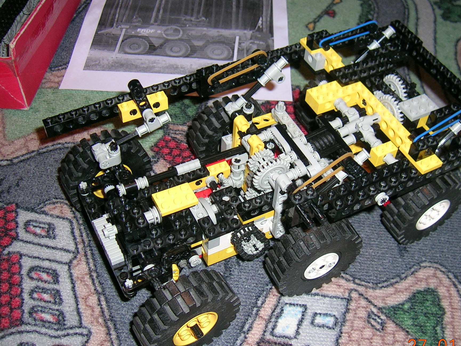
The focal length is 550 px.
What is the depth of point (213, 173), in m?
0.38
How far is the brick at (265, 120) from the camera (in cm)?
39.8
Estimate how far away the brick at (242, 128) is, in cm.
37.7
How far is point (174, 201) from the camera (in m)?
0.34
